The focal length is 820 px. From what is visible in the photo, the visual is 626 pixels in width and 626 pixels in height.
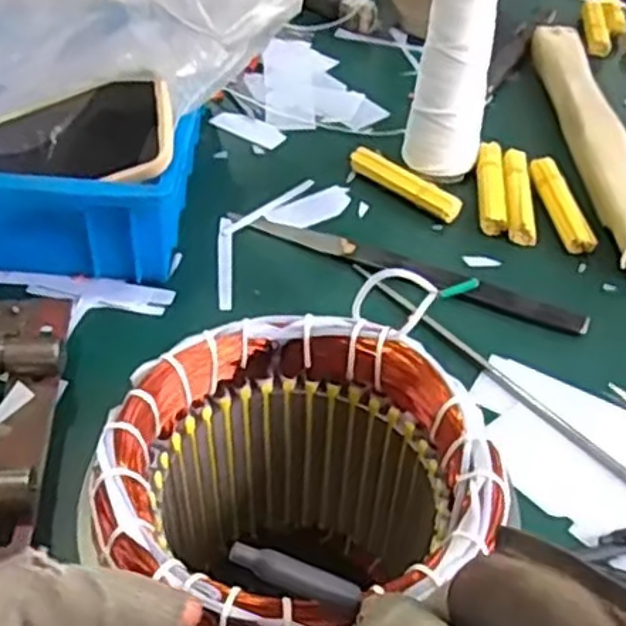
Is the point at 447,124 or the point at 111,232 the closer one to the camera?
the point at 111,232

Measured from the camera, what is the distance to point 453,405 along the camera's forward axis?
29.3 cm

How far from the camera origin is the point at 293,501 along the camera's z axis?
39.4cm

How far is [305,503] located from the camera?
397mm

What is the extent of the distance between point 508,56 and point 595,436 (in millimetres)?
455

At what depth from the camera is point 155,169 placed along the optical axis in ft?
1.738

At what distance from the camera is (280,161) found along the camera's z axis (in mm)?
699

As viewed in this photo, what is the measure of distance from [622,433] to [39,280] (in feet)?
1.329

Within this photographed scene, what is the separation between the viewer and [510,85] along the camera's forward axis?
81.3 cm

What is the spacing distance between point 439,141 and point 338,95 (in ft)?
0.484

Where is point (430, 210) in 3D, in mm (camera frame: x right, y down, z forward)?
(91, -79, 649)

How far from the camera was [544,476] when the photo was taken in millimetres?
486

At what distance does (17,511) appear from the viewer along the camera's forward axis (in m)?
0.403

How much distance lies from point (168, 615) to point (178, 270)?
0.409 meters

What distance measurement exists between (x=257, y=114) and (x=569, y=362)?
37.4cm

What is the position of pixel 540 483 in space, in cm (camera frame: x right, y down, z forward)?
(13.3, 10.0, 48.3)

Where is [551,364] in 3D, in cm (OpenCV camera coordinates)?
(15.9, 3.4, 55.4)

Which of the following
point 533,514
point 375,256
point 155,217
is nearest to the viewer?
point 533,514

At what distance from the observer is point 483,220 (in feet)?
2.101

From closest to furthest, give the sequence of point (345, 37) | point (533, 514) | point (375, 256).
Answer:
point (533, 514), point (375, 256), point (345, 37)

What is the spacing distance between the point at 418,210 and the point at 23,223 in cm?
29.7

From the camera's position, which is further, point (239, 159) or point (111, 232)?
point (239, 159)

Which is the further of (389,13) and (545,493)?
(389,13)
